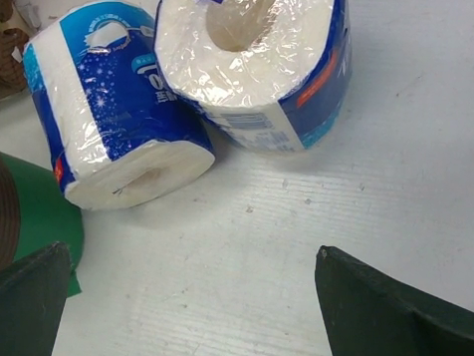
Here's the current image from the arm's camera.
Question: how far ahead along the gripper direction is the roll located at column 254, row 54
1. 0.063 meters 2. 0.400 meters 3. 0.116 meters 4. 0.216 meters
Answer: 3

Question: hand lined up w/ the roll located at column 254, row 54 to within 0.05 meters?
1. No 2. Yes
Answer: 2

